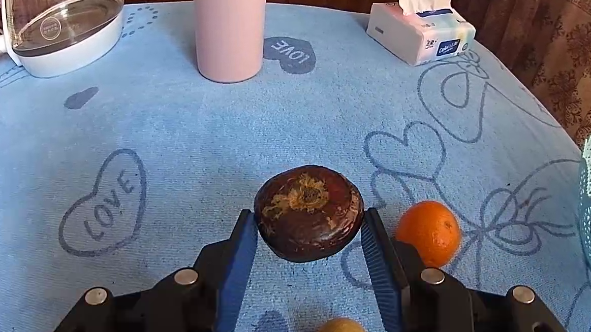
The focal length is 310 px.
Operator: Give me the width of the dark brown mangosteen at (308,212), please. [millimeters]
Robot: 40
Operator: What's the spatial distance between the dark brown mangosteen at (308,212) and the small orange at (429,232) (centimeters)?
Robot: 7.9
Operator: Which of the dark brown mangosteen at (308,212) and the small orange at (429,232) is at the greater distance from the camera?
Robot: small orange
